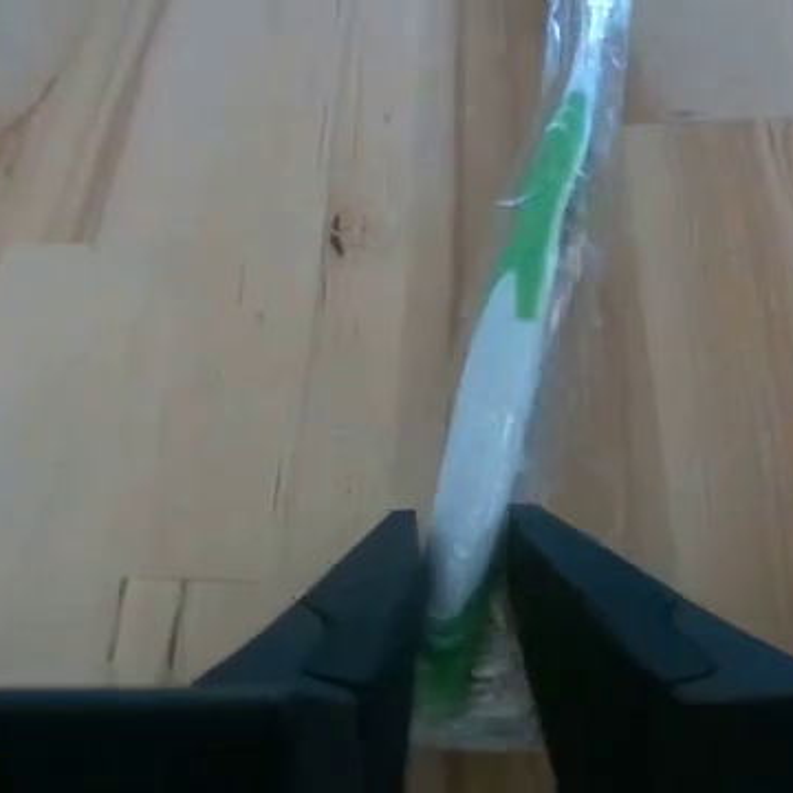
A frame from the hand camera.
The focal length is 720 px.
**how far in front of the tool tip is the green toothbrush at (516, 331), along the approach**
21mm

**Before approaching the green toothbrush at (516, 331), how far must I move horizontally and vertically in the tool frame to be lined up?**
right by 9mm / up by 25mm

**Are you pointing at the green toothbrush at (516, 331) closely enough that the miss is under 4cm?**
yep

